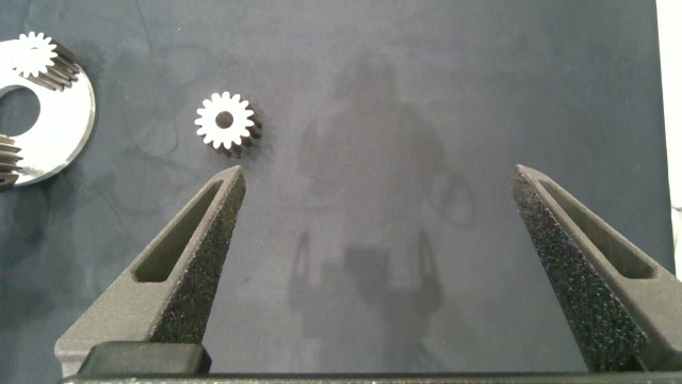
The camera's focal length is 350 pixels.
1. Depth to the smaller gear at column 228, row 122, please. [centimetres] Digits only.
30.5
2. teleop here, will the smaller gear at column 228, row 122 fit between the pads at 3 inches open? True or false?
True
